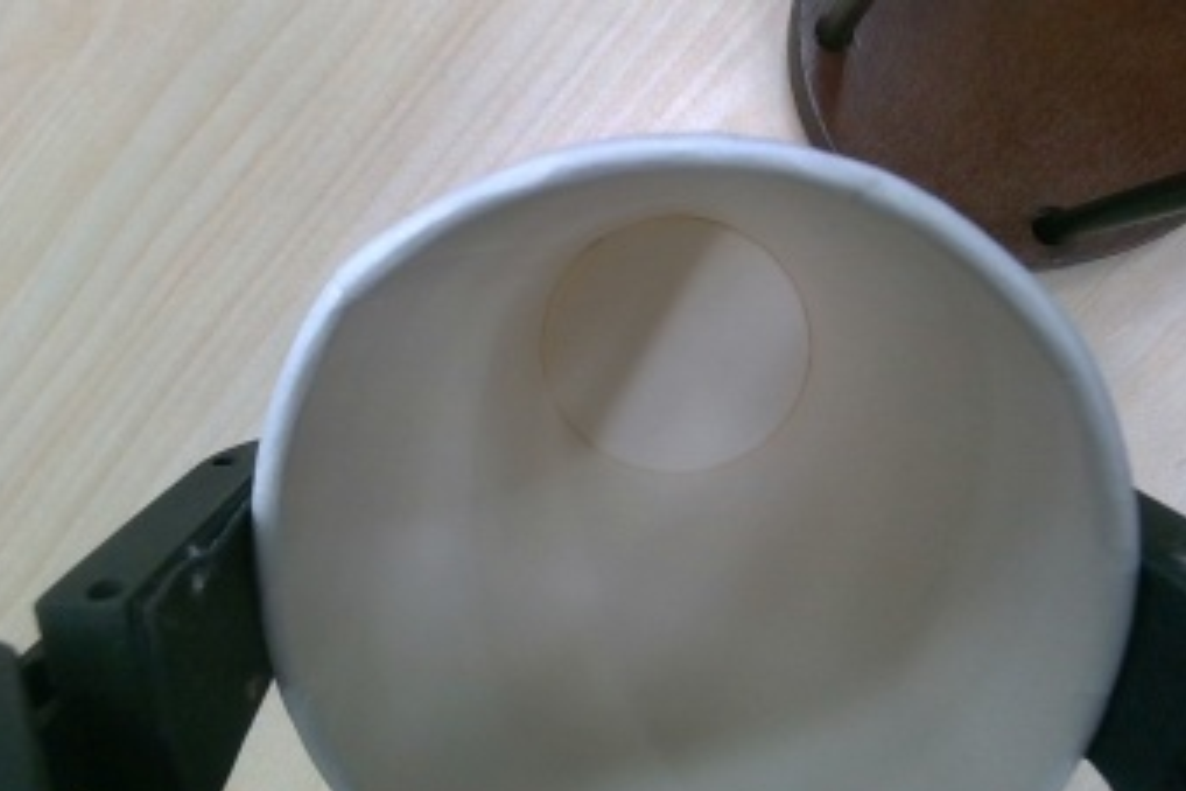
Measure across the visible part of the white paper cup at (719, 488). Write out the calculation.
Actual size ≈ 7.6 cm
Edges: (257, 488), (1128, 488)
Size in pixels = 1128 - 257 = 871 px
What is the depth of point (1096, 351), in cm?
17.7
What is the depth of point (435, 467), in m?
0.102
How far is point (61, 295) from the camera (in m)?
0.196
